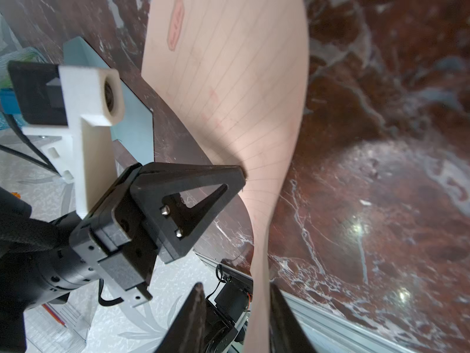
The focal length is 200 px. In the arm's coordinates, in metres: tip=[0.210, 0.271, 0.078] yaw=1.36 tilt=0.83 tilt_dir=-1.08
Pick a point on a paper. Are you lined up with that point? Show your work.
Paper: pixel (225, 64)
Going straight down, the gripper lands at: (307, 186)
Error right in the image ~ -0.067 m
Error up in the image ~ 0.050 m
Image right, in the arm's axes = (cos(yaw), sin(yaw)) = (cos(1.36), sin(1.36)) = (0.209, 0.978)
Image up, in the arm's axes = (-sin(yaw), cos(yaw)) = (-0.978, 0.209)
Move = error right * image right + error up * image up = -0.067 * (0.209, 0.978) + 0.050 * (-0.978, 0.209) = (-0.063, -0.055) m
Target = tip + move = (0.210, 0.271) + (-0.063, -0.055) = (0.147, 0.216) m
Length of the move = sqrt((-0.063)**2 + (-0.055)**2) = 0.084 m
Lined up (within 0.02 m)? 0.084 >= 0.02, so no
